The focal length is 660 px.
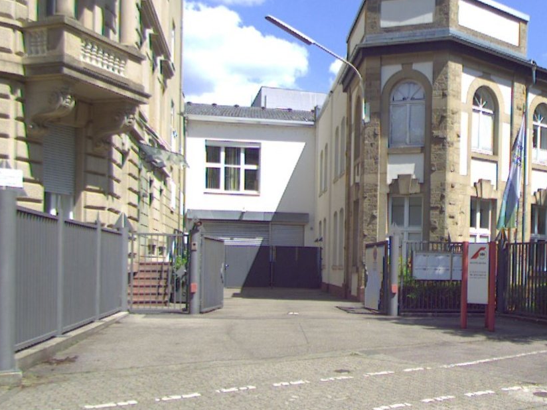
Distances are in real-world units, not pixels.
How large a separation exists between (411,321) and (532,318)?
2.98 meters

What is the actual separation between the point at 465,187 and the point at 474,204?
55.8 inches

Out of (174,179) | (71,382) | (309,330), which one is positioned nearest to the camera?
(71,382)

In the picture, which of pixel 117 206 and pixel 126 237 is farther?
pixel 126 237

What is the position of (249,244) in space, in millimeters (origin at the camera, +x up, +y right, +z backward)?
(-1889, -1084, -32966)

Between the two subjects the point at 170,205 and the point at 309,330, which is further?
the point at 170,205

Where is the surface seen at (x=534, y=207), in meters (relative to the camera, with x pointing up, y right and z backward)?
(-0.01, 9.42, -22.89)

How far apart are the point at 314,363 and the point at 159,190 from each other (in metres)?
19.3

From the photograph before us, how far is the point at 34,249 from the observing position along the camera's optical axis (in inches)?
369

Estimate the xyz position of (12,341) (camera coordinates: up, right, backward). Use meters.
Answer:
(-1.49, -2.87, -7.86)

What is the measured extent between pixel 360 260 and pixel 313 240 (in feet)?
51.7

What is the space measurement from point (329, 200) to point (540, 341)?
19.2 meters

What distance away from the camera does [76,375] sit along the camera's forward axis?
820 cm

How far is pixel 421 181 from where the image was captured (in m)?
20.1

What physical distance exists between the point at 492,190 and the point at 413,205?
8.72 feet

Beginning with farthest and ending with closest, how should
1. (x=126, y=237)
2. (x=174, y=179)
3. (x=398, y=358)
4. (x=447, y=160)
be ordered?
(x=174, y=179), (x=447, y=160), (x=126, y=237), (x=398, y=358)

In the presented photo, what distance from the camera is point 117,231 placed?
597 inches

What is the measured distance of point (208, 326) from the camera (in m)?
13.1

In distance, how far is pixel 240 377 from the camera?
7.97 m

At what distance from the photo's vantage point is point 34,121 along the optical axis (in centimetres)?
1388

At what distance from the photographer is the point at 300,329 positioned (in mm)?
12663

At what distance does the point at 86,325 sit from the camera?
11.9 m

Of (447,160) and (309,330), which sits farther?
(447,160)
